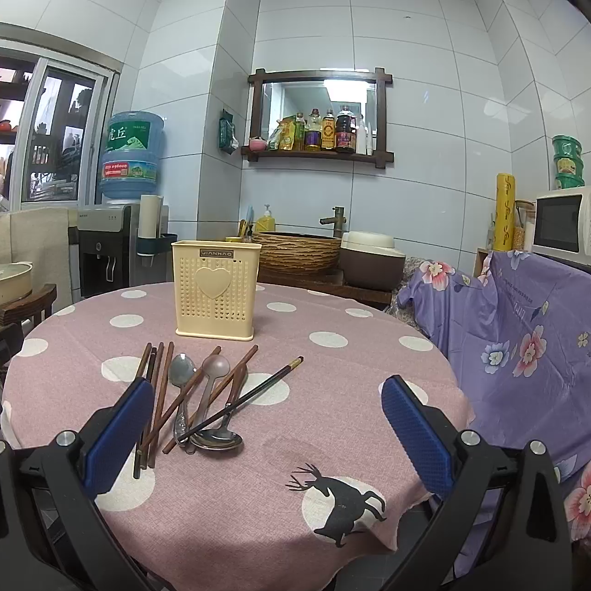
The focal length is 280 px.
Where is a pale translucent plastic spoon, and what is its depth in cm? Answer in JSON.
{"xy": [217, 367], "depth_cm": 34.8}
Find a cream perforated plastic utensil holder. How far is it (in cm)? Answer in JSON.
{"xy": [215, 295], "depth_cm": 44.5}
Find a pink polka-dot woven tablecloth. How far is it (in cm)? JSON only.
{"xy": [313, 414], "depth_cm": 28.8}
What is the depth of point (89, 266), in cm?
106.3
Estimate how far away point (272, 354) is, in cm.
42.6
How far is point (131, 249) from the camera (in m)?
0.999
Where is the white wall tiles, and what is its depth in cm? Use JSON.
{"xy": [428, 138], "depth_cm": 107.0}
